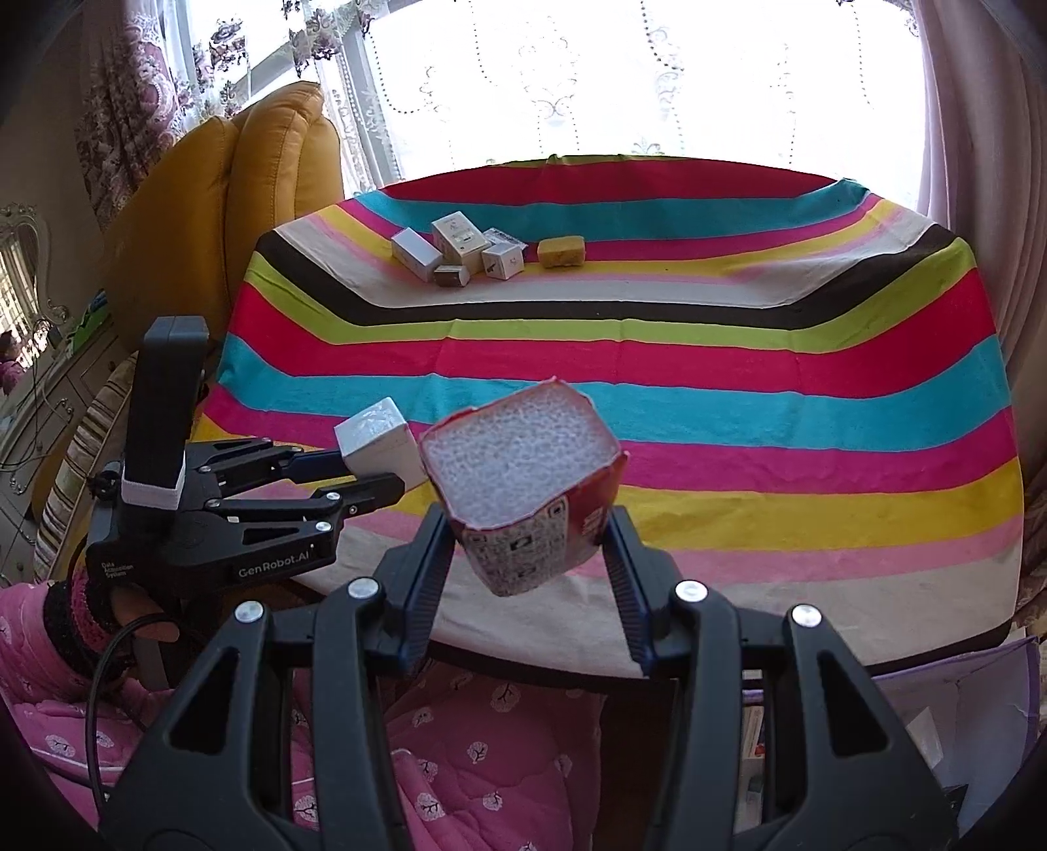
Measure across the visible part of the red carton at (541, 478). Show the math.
Real span ~ 3.9 cm
Endpoints: (451, 521), (618, 443)
Span in pixels = sqrt((618 - 451)**2 + (521 - 443)**2) = 184 px
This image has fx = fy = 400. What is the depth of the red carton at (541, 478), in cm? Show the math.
Distance from the camera = focal length * real span / span in pixels = 400 * 3.9 / 184 = 8.5 cm
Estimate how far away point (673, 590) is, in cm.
7.5
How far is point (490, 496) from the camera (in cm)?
8.1
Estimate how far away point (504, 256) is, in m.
0.527
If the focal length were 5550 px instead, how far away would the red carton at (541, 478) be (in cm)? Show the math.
Distance from the camera = focal length * real span / span in pixels = 5550 * 3.9 / 184 = 117.6 cm
